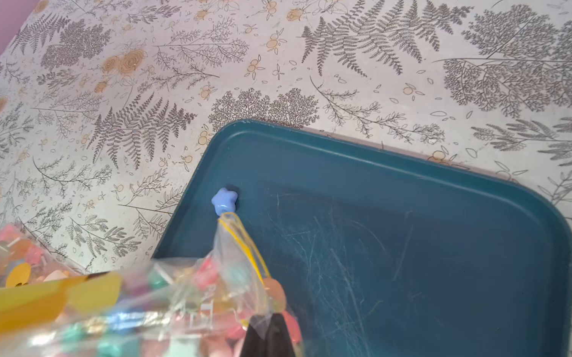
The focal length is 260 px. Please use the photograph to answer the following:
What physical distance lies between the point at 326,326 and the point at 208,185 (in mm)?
151

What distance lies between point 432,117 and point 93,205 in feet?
1.160

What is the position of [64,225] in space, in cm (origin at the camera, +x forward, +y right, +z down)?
(27.3, -25.8, 5.1)

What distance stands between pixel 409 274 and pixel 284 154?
0.431 ft

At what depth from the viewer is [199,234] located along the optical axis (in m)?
0.223

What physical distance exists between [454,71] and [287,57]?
0.158 meters

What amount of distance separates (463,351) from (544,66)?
8.33 inches

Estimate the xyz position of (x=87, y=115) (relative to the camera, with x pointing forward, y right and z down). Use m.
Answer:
(0.335, -0.277, -0.081)

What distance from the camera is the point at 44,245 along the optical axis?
0.884ft

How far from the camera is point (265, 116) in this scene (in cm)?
26.5

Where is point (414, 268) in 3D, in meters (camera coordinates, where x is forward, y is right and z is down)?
(0.180, 0.087, 0.058)

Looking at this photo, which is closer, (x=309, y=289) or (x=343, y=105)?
(x=309, y=289)

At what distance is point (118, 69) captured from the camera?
357 mm

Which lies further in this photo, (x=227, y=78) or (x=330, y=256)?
(x=227, y=78)

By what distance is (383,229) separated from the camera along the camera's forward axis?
19.4 centimetres

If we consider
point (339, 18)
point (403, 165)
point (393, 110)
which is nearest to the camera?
point (403, 165)

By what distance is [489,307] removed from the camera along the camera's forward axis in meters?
0.165

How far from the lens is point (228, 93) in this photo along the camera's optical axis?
0.289m

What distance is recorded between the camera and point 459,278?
0.568 feet

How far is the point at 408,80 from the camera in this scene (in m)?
0.243

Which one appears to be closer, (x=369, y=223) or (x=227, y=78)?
(x=369, y=223)

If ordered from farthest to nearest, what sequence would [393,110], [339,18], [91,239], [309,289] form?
[339,18] > [91,239] > [393,110] > [309,289]

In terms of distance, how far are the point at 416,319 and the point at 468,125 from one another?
0.145 metres
